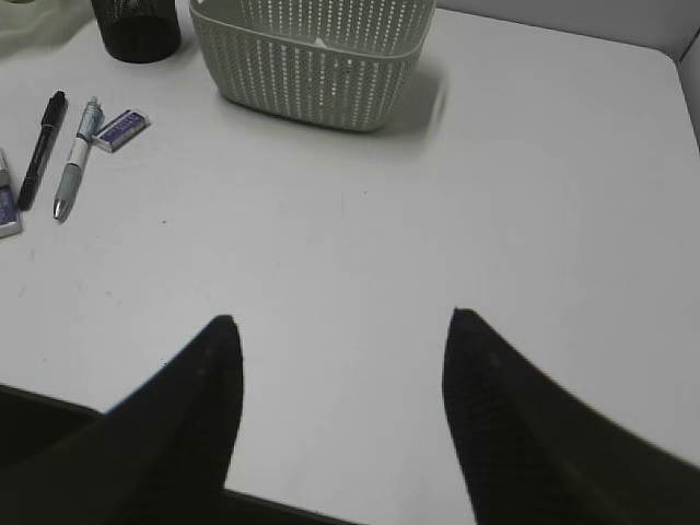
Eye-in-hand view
The horizontal offset in the image from the tool tip to the basket at (x=326, y=62) is 0.010 meters to the left.
The TCP must translate sideways to align with the eraser at (x=132, y=120), by 0.182 meters to the left.
The approach depth from the fingertips to the basket at (x=326, y=62) is about 0.361 meters.
Viewed through the wrist-mounted camera, the basket at (x=326, y=62) is displaced vertically from the gripper's boresight by 0.025 meters up.
